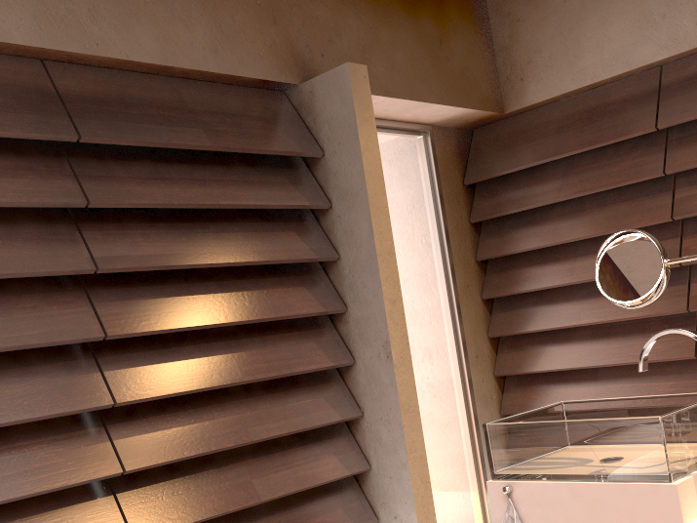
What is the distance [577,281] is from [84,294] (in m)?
2.29

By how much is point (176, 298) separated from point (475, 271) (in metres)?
1.99

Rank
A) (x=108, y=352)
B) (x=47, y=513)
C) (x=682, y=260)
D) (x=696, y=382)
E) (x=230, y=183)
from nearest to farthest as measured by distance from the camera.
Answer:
1. (x=682, y=260)
2. (x=47, y=513)
3. (x=108, y=352)
4. (x=230, y=183)
5. (x=696, y=382)

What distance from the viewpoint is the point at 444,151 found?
4.24m

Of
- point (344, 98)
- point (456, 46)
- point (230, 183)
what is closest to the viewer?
point (230, 183)

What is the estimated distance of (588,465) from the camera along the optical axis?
5.71 ft

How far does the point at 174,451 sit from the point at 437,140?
227 cm

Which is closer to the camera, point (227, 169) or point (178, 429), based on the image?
point (178, 429)

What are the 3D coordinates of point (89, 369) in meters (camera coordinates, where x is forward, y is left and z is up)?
(2.39, 0.73, -0.30)

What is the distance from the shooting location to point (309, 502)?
290 cm

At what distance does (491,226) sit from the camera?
429 centimetres

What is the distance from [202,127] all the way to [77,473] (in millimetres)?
1171

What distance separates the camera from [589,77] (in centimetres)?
391

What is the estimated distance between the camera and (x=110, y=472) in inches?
91.4

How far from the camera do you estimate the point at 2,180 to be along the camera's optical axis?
228 cm

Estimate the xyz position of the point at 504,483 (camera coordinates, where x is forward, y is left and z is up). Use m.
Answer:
(1.87, -0.34, -0.48)

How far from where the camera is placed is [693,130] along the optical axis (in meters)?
3.62

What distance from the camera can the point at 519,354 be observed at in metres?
4.17

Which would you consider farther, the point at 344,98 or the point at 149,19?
the point at 344,98

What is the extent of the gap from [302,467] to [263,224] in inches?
32.9

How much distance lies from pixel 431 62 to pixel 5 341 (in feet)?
7.70

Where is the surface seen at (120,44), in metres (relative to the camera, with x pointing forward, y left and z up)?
(2.68, 0.71, 0.67)

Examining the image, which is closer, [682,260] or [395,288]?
[682,260]
